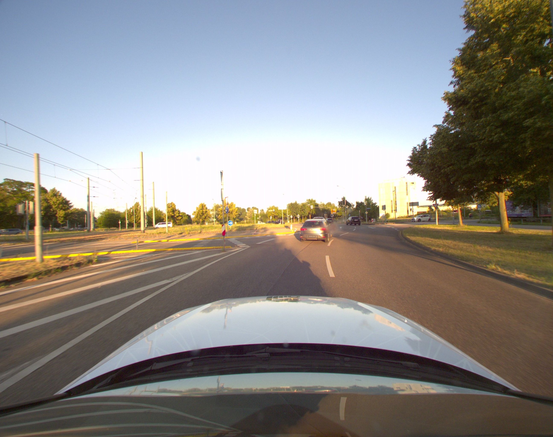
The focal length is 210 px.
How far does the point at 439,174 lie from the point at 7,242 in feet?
96.2

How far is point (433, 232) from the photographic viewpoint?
56.5 ft

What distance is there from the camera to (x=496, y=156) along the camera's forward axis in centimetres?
830

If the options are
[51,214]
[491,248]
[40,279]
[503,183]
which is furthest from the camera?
[51,214]

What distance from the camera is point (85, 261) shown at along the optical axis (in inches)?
266

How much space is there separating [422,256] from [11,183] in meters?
83.3

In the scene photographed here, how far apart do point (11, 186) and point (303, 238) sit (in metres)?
77.4

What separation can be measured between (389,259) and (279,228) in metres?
18.7

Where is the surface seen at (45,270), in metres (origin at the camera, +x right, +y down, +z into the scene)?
(-6.34, 1.42, 5.59)

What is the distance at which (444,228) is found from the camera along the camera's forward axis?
847 inches

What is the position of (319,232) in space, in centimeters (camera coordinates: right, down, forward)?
(219, 86, 1168)

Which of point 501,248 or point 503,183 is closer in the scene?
point 501,248

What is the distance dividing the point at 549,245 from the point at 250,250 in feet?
40.7

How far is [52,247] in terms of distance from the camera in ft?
40.5

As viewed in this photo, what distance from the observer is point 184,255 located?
8.48 meters

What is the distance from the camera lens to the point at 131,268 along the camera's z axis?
20.7 feet

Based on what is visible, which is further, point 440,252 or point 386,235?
point 386,235

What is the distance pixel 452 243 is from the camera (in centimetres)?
1037

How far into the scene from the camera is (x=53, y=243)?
14482 millimetres

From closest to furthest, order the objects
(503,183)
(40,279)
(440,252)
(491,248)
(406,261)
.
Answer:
(40,279) < (406,261) < (440,252) < (491,248) < (503,183)

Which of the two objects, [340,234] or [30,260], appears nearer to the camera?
[30,260]

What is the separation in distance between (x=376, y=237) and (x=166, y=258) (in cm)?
1310

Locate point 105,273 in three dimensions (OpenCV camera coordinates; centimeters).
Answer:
(-478, 152, 565)
